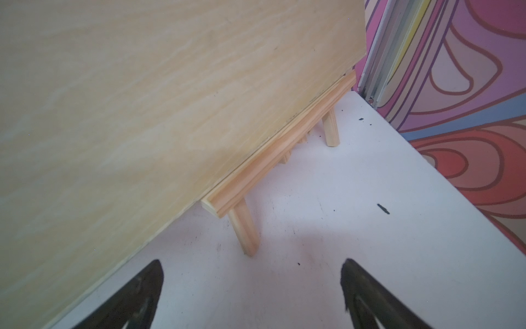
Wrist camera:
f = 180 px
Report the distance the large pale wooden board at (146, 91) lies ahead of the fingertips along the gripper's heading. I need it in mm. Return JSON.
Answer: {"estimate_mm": 31}
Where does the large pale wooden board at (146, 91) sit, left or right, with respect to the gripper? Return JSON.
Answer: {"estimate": "left"}
